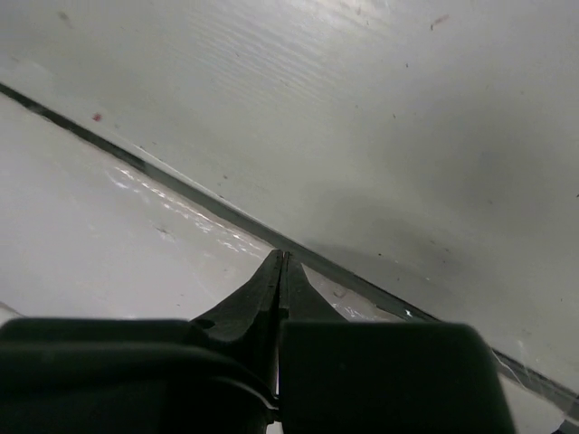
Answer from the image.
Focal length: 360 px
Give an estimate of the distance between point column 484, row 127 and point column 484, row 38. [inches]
1.2
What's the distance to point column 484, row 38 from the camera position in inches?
4.8
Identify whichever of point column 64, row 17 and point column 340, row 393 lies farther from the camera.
point column 64, row 17
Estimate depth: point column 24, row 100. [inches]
6.9
